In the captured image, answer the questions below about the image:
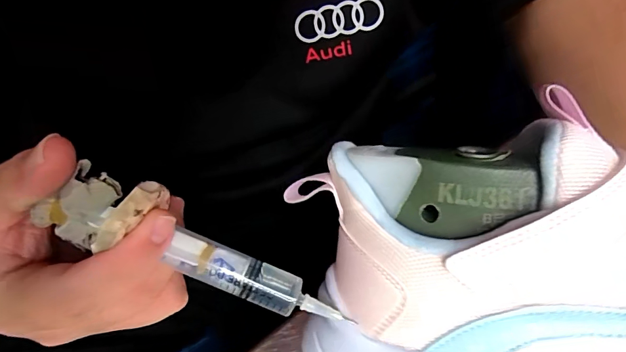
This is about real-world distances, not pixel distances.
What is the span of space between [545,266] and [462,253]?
0.028 meters

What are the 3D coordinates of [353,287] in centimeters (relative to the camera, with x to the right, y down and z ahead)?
(1.8, 4.8, 17.4)

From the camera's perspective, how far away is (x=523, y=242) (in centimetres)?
14.2

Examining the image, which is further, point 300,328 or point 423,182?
point 300,328

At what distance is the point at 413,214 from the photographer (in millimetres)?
166

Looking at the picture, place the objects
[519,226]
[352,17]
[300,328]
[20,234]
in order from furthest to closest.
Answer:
[352,17] → [300,328] → [20,234] → [519,226]

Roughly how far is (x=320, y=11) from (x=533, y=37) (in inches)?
6.66

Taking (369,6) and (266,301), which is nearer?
(266,301)

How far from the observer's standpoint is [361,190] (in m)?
0.170

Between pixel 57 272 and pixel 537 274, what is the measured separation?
17.1 centimetres

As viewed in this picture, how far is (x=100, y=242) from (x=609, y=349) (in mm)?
180

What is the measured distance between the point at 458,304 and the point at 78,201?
0.149m

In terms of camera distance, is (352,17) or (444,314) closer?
(444,314)

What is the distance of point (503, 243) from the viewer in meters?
0.143

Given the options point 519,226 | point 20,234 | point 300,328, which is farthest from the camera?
point 300,328

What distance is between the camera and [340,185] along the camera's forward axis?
17.6 centimetres

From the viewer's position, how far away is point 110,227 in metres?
0.138

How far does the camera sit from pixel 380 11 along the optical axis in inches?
10.04

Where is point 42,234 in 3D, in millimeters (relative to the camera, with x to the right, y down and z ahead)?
(-114, 24, 168)

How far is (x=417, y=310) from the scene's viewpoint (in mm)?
156

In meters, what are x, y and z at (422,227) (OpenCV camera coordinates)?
(0.045, 0.021, 0.166)

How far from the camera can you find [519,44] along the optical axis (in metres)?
0.312

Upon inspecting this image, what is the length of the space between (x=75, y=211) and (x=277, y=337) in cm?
13.2
